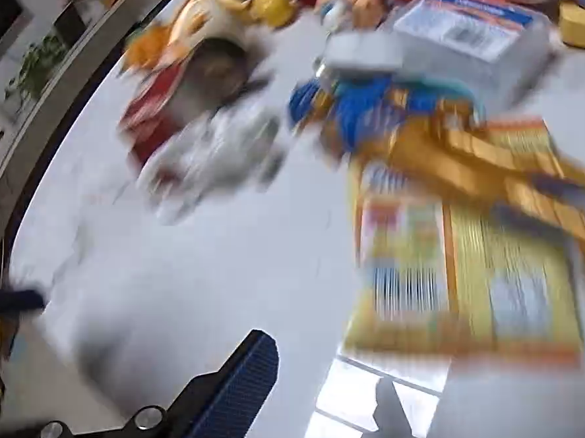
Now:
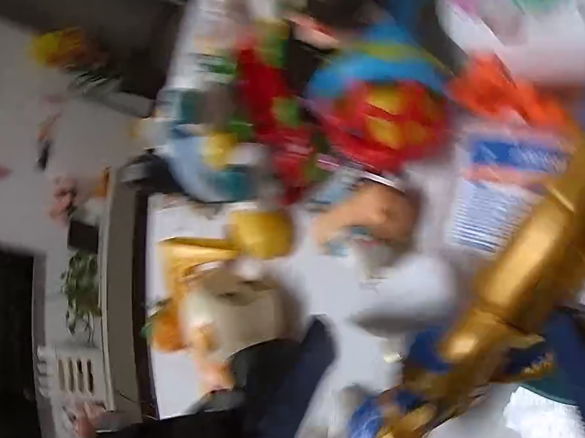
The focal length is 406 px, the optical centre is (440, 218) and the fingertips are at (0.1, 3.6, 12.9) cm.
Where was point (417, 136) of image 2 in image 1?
out of view
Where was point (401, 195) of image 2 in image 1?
[382, 4]
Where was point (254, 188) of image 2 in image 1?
out of view
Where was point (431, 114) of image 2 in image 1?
out of view
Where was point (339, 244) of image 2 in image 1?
[333, 2]
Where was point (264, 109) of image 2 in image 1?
out of view
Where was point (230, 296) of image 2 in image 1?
[230, 11]
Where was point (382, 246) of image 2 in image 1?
[353, 20]
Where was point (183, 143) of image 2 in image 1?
out of view
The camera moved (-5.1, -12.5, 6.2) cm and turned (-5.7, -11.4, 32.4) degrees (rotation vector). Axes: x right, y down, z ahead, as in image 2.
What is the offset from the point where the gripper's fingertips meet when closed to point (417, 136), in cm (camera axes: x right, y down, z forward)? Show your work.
Match in image 1: out of view, so can't triangulate
Depth ≈ 15.5 cm
Right of the camera = (x − centre x) × depth ÷ focal length = (417 − 440) × 15.5 ÷ 406 = -0.9 cm
Down from the camera = (y − centre y) × depth ÷ focal length = (136 − 218) × 15.5 ÷ 406 = -3.1 cm
Offset = (right, down, depth) − fingertips = (-0.9, -3.1, 15.5) − (0.1, 3.6, 12.9) = (-1.0, -6.7, 2.6) cm
Between the fingers? no
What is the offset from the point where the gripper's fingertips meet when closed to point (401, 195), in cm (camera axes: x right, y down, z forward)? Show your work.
Match in image 1: (382, 4)
Lens distortion: too large to triangulate
Depth ≈ 18.4 cm
Right of the camera = (x − centre x) × depth ÷ focal length = (401 − 440) × 18.4 ÷ 406 = -1.8 cm
Down from the camera = (y − centre y) × depth ÷ focal length = (195 − 218) × 18.4 ÷ 406 = -1.0 cm
Offset = (right, down, depth) − fingertips = (-1.8, -1.0, 18.4) − (0.1, 3.6, 12.9) = (-1.9, -4.6, 5.5) cm
Between the fingers? no
